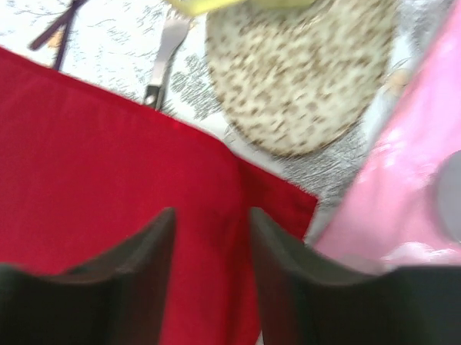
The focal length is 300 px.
Input: Please estimate how far the fork @ (x=164, y=54) lies ahead of the gripper tips along its pointing axis. Roughly is fine.
Output: Roughly 14 cm ahead of the tips.
Input: What's the remaining forward stroke to the round speckled coaster @ (x=299, y=65)? Roughly is fine.
Output: Around 9 cm forward.
Input: Need the left-right offset of the round speckled coaster @ (x=299, y=65) wrt the fingertips. Roughly is fine.
Output: Estimate: 5 cm to the right.
Input: Is the fork @ (x=164, y=54) on the left or right of the gripper as seen in the photo?
Output: Left, I think.
Input: Report fingertip-to-pink placemat @ (x=406, y=180) range. Roughly is fine.
Output: I estimate 10 cm.
